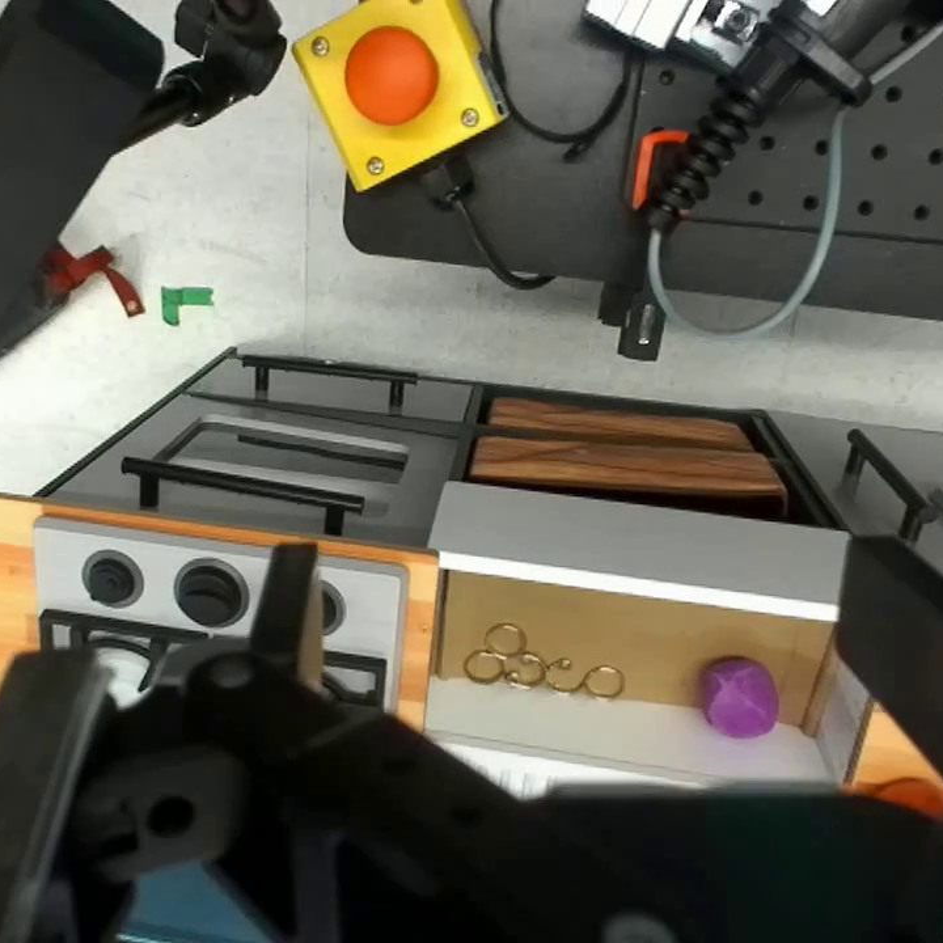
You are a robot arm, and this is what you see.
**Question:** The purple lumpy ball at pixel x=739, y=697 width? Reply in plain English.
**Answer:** The width of the purple lumpy ball at pixel x=739, y=697 is 6.2 cm.

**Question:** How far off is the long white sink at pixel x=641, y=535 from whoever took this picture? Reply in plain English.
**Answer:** The image puts the long white sink at pixel x=641, y=535 at a depth of 79.8 cm.

